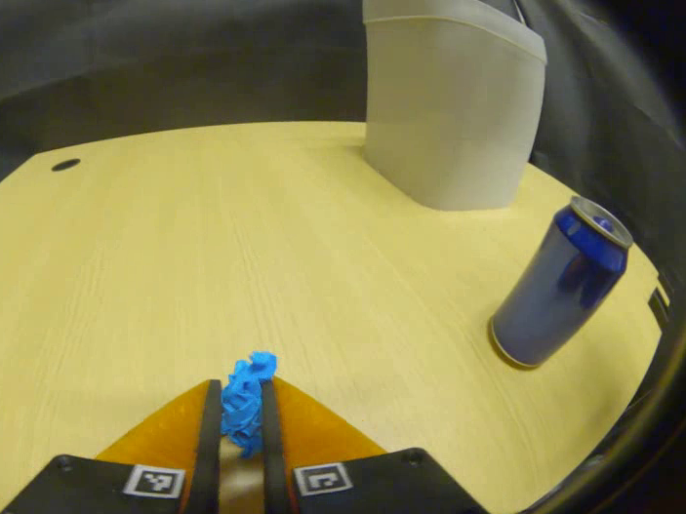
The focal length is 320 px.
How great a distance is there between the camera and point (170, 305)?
7.19 inches

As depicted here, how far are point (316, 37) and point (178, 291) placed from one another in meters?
0.634

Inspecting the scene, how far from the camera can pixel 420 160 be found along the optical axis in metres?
0.347

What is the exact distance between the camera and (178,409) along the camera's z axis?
0.309 ft

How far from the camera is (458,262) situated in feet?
0.928

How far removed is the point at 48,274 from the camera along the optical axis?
0.168 m

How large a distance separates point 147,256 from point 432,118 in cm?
32.8

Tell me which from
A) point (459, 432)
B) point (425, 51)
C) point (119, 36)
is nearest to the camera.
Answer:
point (459, 432)

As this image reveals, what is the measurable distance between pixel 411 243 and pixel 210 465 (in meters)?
0.263

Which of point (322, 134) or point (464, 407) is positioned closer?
point (464, 407)

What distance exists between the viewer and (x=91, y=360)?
0.430ft

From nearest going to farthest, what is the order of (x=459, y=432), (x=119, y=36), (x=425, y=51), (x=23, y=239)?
1. (x=459, y=432)
2. (x=23, y=239)
3. (x=425, y=51)
4. (x=119, y=36)

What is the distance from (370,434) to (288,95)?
2.168ft

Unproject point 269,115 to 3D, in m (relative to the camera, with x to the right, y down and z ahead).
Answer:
(-0.135, -0.340, 0.585)

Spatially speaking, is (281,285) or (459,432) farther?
(281,285)

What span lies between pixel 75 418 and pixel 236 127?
609 millimetres

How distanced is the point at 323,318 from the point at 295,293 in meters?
0.031

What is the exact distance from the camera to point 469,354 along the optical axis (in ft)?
0.649

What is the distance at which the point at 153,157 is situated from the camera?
38.6 centimetres

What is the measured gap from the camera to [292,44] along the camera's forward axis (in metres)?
0.494

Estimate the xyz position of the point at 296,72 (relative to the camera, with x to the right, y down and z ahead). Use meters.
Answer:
(-0.063, -0.432, 0.541)

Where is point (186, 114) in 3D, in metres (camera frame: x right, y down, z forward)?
(-0.288, -0.328, 0.502)

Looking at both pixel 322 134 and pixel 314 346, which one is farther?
pixel 322 134
